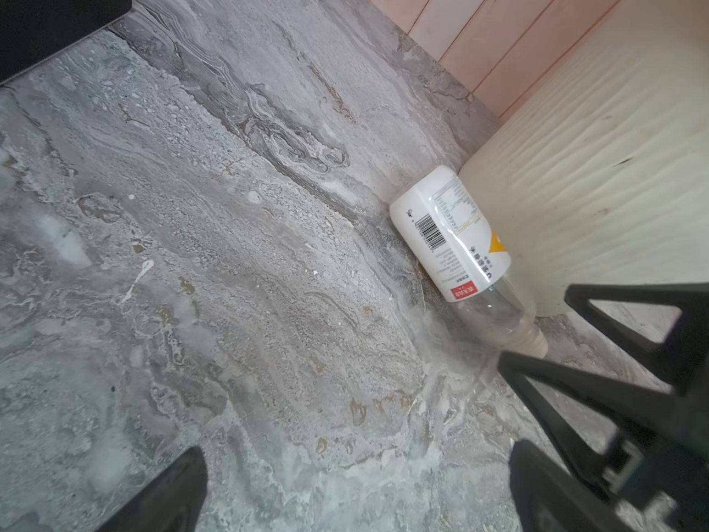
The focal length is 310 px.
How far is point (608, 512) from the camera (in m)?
0.066
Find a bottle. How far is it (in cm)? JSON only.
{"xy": [441, 224], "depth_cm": 24.3}
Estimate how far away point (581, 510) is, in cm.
6.6
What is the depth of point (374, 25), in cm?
41.6
